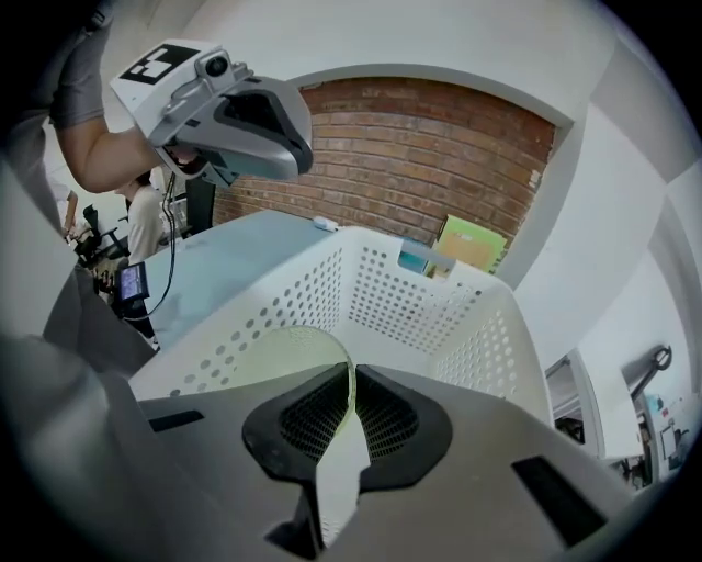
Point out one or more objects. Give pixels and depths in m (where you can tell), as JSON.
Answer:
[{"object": "basket", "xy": [416, 303], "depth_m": 0.249}, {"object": "pale green cup", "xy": [287, 349]}]

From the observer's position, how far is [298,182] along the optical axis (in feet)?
2.446

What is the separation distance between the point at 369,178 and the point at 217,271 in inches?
25.02

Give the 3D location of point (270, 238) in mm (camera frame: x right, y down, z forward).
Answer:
(-329, -175, 616)

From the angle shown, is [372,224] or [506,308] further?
[372,224]

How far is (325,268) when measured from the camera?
0.208m

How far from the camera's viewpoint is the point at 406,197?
22.44 inches

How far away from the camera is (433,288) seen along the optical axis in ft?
0.736

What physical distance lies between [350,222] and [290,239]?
0.282 meters

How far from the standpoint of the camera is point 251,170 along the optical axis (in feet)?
0.295

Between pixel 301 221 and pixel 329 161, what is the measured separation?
315 millimetres

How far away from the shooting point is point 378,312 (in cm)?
29.2

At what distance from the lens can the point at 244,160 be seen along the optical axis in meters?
0.082

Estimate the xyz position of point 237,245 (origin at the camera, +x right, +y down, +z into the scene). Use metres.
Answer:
(-0.441, -0.142, 0.556)

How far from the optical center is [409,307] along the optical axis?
0.258 m

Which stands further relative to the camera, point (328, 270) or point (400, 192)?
point (400, 192)

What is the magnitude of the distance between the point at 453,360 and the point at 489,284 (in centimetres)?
13.0

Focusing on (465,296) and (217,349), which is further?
(465,296)
